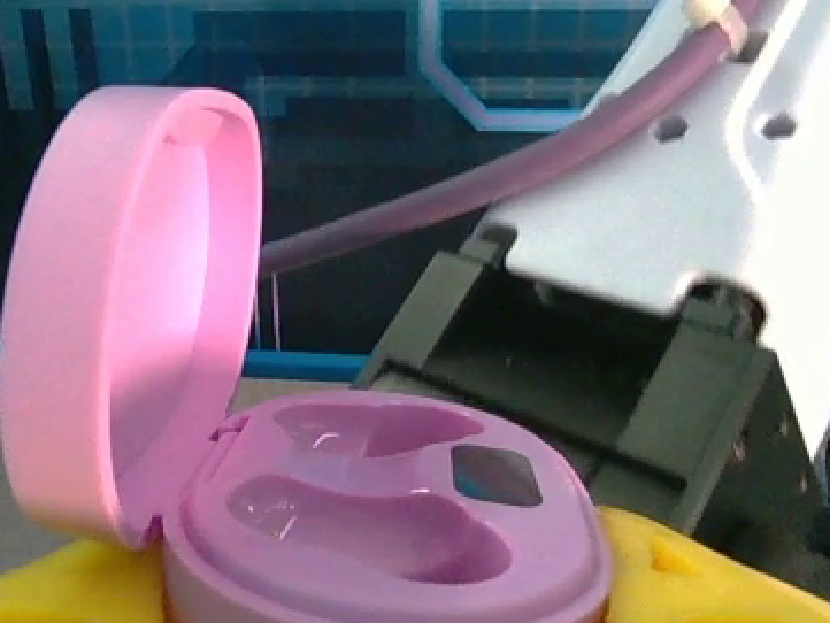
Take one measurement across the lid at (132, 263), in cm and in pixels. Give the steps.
Real size ≈ 3.6 cm
Edge pixels: (99, 537), (155, 87)
Size in pixels = √((155 − 99)² + (537 − 87)²) = 453 px
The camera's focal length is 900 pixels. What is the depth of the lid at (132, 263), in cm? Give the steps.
Distance = focal length × real size ÷ size in pixels = 900 × 3.6 ÷ 453 = 7.2 cm
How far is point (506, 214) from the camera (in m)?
0.168
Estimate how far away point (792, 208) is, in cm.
14.5
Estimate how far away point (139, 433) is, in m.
0.085
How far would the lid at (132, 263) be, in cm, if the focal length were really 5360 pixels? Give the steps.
Distance = focal length × real size ÷ size in pixels = 5360 × 3.6 ÷ 453 = 42.6 cm
